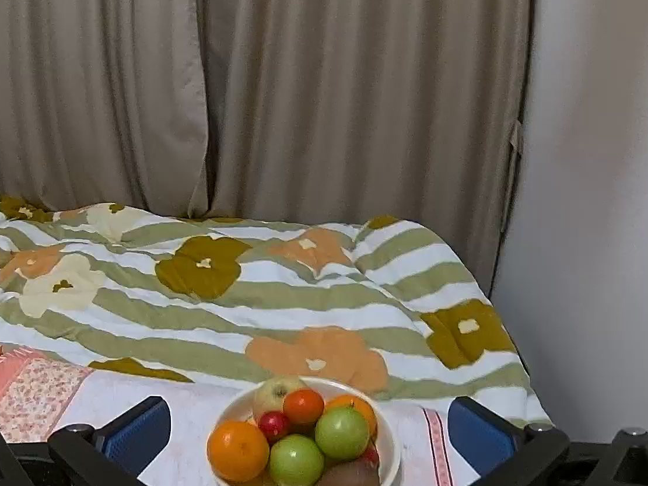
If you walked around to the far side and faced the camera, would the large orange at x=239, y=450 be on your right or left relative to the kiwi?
Right
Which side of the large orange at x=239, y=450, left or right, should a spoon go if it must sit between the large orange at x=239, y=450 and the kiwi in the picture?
Right
